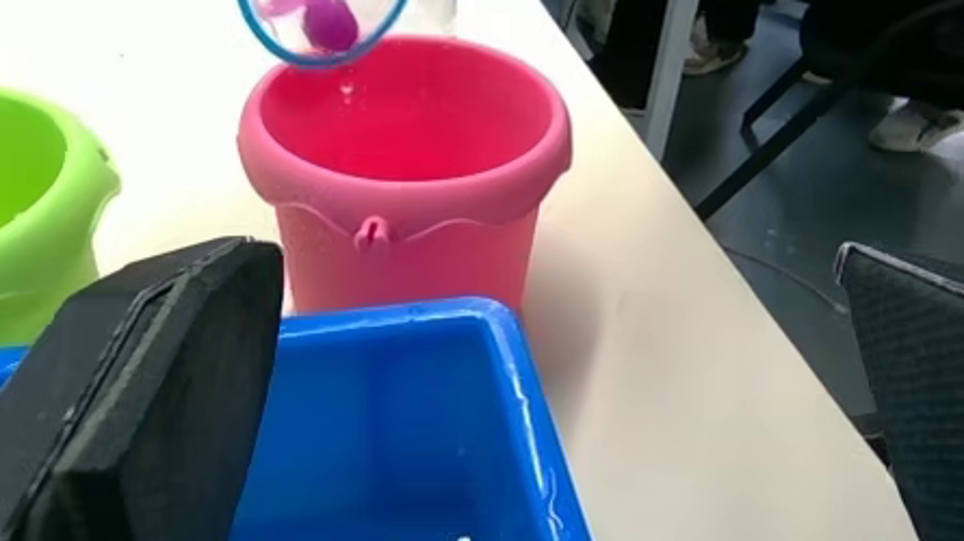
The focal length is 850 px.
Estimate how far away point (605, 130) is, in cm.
49.0
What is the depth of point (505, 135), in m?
0.322
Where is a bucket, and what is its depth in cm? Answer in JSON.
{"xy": [373, 221], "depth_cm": 24.1}
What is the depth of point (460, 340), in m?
0.215
